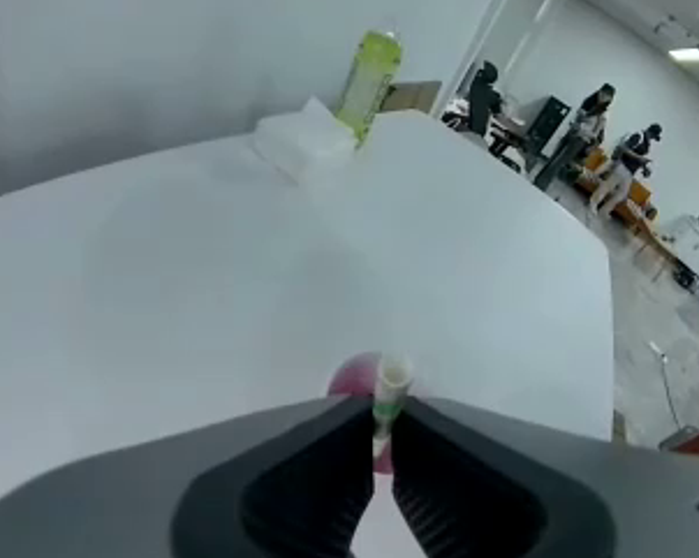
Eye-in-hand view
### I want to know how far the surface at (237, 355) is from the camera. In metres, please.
approximately 0.257 m

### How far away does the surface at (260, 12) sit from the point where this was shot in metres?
approximately 0.453 m

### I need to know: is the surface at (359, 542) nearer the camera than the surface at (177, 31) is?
yep

